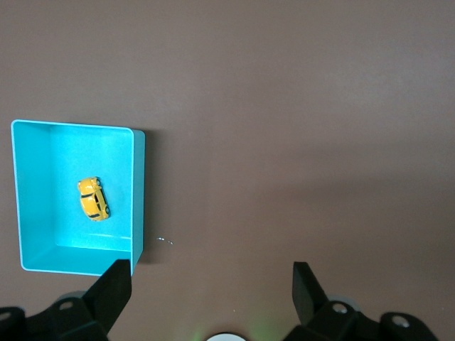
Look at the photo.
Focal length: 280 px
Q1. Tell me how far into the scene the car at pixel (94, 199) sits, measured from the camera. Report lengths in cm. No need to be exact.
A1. It's roughly 64cm from the lens.

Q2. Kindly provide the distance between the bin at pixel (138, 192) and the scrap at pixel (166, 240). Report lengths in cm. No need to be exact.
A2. About 15cm.

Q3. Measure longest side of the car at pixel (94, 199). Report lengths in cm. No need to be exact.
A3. It's 10cm long.

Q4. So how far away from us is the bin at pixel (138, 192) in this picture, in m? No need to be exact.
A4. It's about 0.62m away.

